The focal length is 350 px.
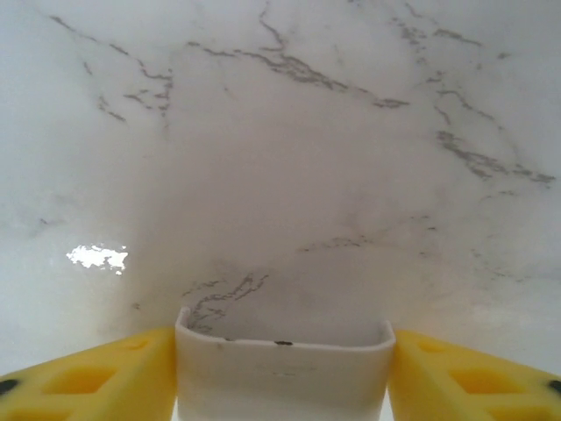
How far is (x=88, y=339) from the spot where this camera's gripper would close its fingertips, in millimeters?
53

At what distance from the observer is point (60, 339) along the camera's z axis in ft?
0.306

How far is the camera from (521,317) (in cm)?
8.9

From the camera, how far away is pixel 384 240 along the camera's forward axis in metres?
0.083

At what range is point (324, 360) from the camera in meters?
0.080

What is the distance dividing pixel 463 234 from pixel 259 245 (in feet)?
0.161

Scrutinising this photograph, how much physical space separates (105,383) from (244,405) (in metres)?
0.035

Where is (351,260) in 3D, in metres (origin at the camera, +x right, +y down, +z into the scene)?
(0.017, 0.012, 0.085)

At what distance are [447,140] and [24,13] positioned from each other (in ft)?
0.303

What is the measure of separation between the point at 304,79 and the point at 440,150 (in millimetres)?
34

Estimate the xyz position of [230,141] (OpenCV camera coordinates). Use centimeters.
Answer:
(-1.1, -1.6, 7.7)

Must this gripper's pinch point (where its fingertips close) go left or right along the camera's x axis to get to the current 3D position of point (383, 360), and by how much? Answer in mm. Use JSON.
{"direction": "right", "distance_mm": 24}

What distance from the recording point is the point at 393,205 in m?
0.081

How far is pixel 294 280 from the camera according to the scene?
0.087m

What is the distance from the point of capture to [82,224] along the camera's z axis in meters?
0.083

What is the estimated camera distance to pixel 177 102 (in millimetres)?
74

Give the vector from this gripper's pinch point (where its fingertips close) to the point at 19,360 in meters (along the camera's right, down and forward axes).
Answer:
(-0.073, 0.005, 0.002)

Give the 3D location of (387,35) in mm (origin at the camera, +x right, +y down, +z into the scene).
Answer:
(22, -36, 70)

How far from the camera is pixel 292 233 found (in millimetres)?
83

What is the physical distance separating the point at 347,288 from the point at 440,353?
0.98 inches

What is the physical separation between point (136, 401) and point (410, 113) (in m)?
0.082
